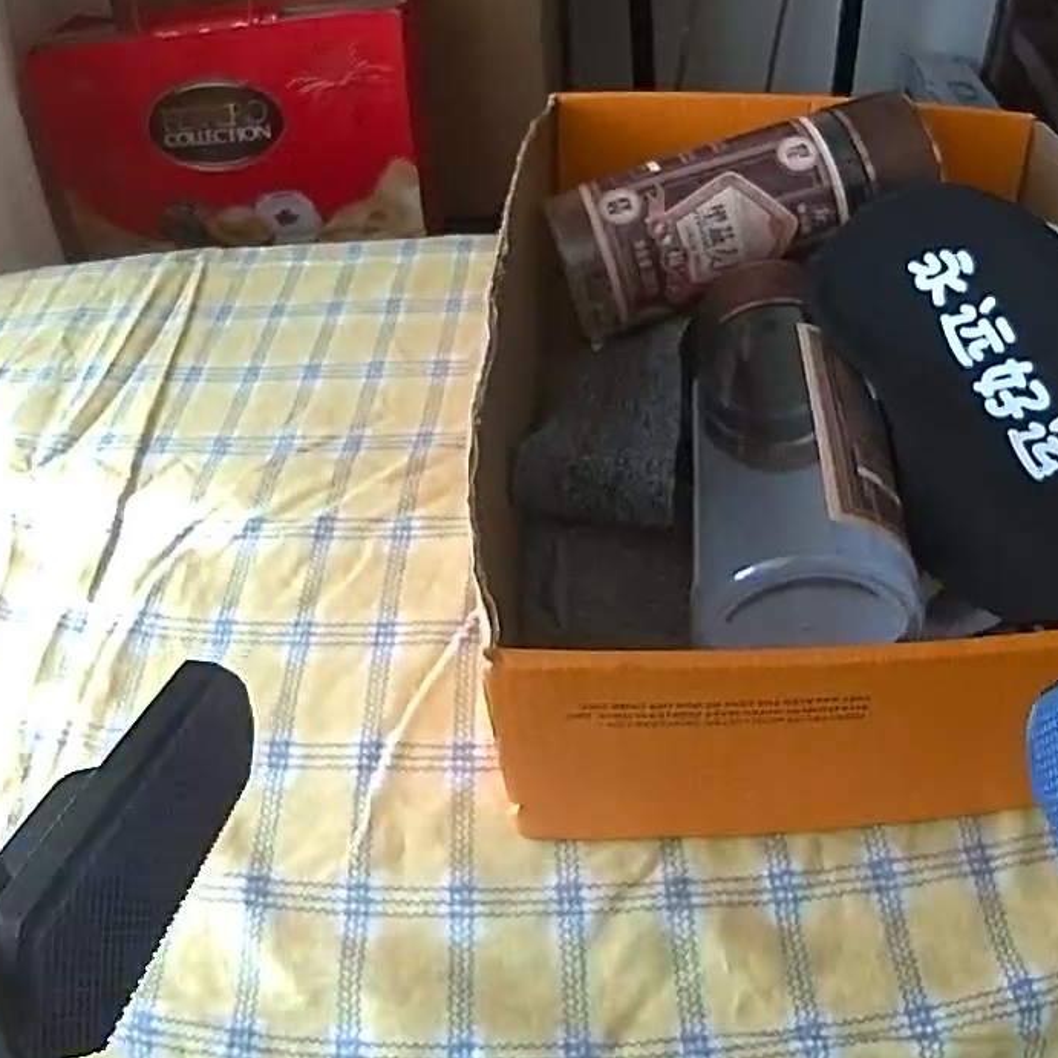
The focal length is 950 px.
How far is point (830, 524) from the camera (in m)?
0.236
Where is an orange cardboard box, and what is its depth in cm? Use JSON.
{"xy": [907, 731], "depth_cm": 20.5}
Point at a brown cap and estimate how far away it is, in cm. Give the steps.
Pixel: (760, 285)
Endpoints: (699, 303), (803, 274)
Apparent span = √((803 − 699)² + (303 − 274)²) = 108 px
True span ≈ 4.0 cm
Distance from the camera = focal length × true span / apparent span = 950 × 4.0 / 108 = 35.2 cm
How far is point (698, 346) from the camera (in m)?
0.340
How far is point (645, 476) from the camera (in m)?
0.277
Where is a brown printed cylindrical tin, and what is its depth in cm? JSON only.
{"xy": [740, 205], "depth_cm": 36.0}
